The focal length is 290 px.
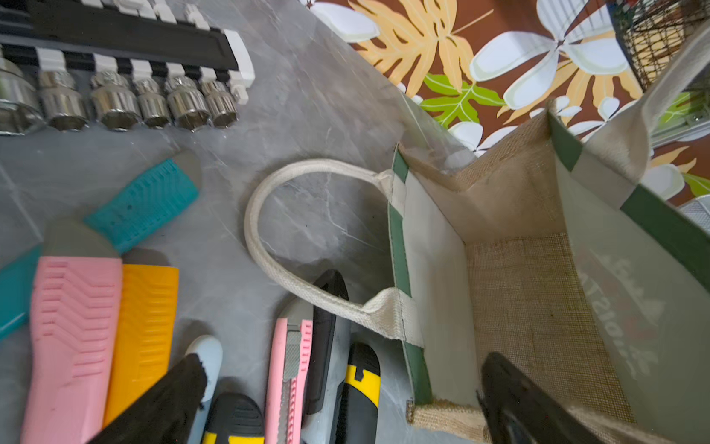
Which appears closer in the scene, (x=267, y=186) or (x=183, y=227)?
(x=183, y=227)

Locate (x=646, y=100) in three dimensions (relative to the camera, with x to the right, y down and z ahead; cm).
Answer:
(18.2, -7.2, 18.5)

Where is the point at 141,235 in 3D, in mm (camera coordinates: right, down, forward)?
(-136, 8, 176)

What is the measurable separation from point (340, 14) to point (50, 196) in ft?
1.409

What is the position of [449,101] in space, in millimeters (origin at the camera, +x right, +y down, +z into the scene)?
(195, -234, 593)

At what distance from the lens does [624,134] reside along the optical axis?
204 millimetres

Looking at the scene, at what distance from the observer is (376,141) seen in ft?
1.361

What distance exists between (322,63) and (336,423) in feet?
1.257

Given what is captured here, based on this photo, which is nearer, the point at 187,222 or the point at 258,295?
the point at 187,222

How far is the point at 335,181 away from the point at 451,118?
0.420 meters

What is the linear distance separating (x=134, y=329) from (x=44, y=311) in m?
0.040

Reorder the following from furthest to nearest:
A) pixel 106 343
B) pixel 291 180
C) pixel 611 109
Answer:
pixel 611 109 → pixel 291 180 → pixel 106 343

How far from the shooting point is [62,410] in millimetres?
135

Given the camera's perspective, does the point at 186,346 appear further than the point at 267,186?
No

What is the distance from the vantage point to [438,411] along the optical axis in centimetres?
19.9

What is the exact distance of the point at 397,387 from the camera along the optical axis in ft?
1.025

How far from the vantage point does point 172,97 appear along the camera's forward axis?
0.677 ft

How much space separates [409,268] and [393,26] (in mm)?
386

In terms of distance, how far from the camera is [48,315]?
136 mm

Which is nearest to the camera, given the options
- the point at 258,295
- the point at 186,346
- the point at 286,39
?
the point at 186,346

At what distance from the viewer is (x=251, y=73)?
26.7 centimetres

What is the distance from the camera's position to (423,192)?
0.333 meters

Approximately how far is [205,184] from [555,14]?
0.553 metres
